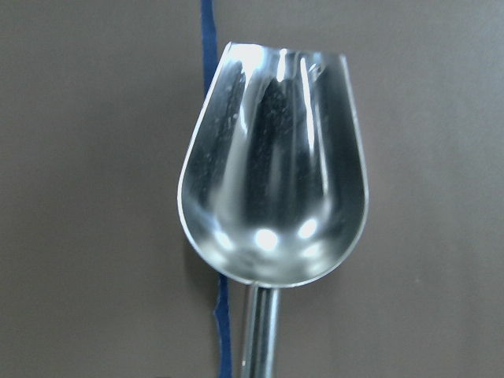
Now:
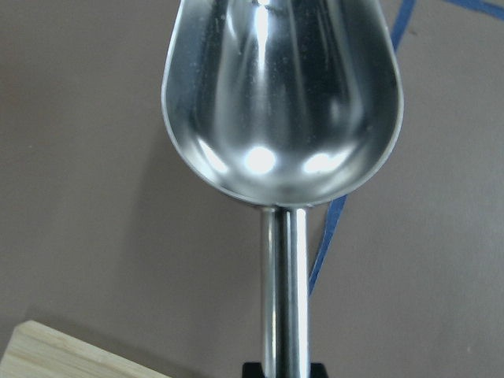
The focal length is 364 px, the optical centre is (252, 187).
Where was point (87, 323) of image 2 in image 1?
out of view
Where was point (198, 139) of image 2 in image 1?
moved
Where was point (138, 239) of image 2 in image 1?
[19, 322]
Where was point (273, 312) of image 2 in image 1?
moved
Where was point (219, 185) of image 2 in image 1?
moved
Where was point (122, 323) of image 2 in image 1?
out of view
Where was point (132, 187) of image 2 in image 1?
out of view
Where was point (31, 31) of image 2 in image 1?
out of view
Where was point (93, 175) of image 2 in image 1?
out of view
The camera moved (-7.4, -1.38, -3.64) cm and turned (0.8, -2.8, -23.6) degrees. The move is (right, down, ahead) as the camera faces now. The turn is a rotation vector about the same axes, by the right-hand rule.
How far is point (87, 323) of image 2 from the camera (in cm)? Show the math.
Same point in image 1: out of view, so can't triangulate
Depth by eye ≈ 26.9 cm
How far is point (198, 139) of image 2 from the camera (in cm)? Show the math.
Same point in image 1: it moved, so can't triangulate
Depth by eye ≈ 15.6 cm
